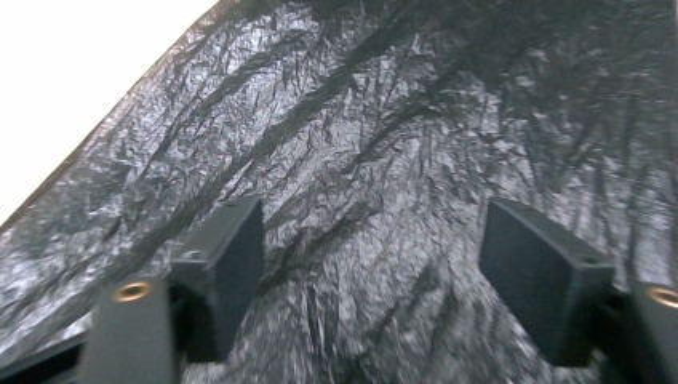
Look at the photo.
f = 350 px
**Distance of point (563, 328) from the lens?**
6.9 cm

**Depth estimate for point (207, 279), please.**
6.6 cm

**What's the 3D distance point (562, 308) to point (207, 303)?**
7.1 cm

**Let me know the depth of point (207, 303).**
6.7 cm

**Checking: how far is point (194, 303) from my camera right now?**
6.7 cm

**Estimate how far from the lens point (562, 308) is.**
6.9 cm

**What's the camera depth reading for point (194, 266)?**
6.5 cm

